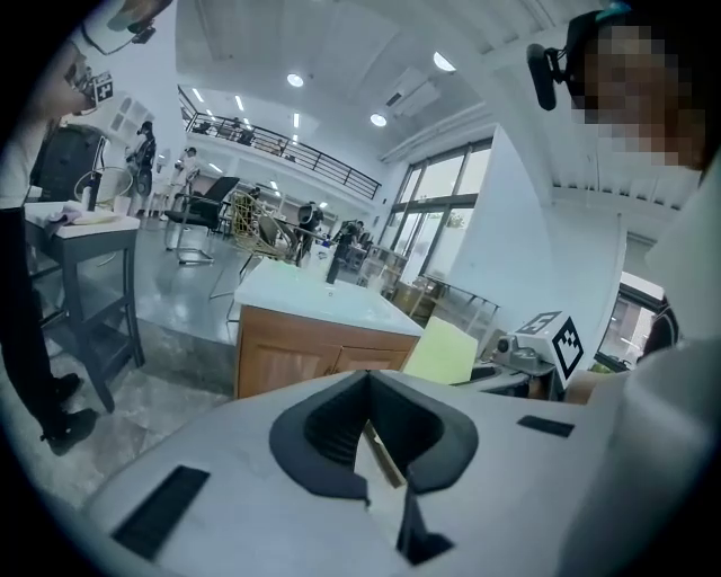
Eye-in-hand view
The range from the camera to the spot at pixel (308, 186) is 534.0 cm.
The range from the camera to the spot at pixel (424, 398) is 6.8 cm.
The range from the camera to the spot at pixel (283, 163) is 479.1 cm.
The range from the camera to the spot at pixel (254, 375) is 40.5 cm.
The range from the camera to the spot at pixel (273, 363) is 42.1 cm.
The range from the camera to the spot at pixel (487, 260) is 226.4 cm.
